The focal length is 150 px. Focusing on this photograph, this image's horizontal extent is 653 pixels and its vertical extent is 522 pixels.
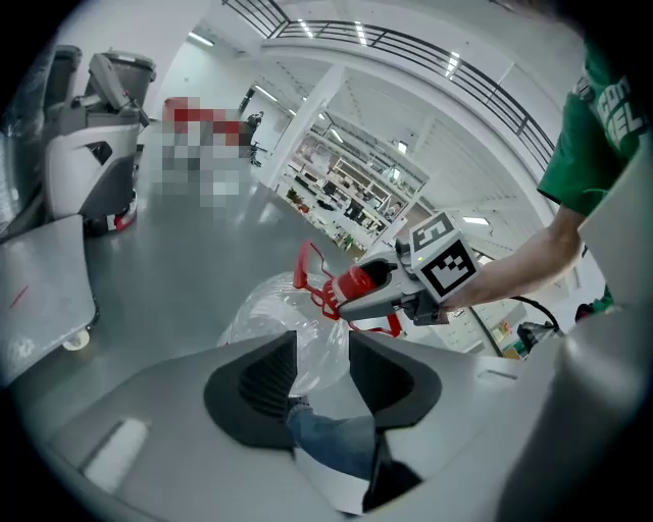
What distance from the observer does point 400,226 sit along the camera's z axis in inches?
247.57

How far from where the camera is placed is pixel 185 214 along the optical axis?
3.145ft

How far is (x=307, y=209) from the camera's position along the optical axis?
2.872m

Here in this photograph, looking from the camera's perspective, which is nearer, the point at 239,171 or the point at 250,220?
the point at 250,220

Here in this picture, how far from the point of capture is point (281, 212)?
2070mm

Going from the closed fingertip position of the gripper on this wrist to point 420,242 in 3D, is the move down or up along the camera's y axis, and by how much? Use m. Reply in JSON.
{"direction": "up", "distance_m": 0.072}

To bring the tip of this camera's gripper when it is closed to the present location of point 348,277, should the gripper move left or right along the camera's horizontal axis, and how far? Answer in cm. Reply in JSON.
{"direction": "right", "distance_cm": 2.7}

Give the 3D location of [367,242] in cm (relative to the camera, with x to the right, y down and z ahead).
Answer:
(66.0, -24.3, 236.6)

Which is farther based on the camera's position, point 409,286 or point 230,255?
point 230,255

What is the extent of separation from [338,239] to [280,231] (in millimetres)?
1265

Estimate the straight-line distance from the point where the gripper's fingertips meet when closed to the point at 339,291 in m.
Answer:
0.129

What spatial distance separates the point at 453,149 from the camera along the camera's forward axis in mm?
1998

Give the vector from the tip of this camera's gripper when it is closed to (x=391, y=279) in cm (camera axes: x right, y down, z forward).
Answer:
(8.1, -2.3, 8.8)

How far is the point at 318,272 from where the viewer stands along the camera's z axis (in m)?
1.545

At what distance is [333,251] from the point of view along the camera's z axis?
6.995ft

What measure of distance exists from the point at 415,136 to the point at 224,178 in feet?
12.539

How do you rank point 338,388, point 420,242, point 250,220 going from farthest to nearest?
point 250,220 > point 338,388 > point 420,242

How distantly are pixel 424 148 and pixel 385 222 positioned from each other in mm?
2540

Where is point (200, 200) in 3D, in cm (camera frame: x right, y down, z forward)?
(-119.6, -54.6, 117.4)

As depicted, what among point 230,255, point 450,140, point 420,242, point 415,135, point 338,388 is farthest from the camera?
point 415,135

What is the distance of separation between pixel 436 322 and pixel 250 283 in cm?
100.9

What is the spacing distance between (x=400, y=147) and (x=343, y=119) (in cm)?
189.4

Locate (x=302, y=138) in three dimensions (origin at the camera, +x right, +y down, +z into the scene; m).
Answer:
(-0.382, -1.948, 2.116)

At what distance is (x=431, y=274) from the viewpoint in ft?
0.485

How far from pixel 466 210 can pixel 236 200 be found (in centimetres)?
529.2

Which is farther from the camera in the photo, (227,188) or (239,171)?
(239,171)

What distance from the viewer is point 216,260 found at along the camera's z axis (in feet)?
2.950
